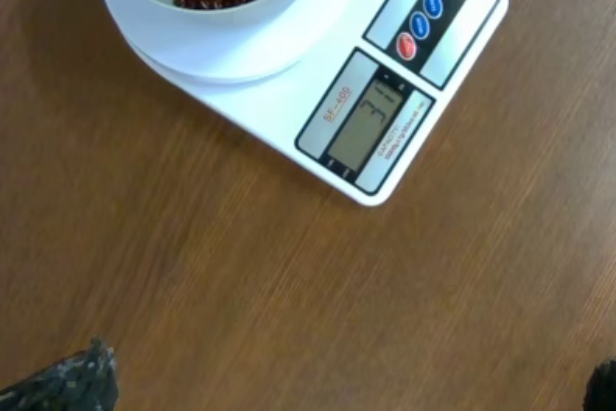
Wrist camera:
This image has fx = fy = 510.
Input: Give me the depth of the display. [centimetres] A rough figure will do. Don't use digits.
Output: Twenty-nine centimetres.
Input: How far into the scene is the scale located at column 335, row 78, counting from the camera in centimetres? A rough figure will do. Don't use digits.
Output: Twenty-nine centimetres.
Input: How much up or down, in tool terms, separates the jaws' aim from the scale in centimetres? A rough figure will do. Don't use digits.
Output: Up by one centimetre.
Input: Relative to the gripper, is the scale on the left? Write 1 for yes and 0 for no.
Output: 1
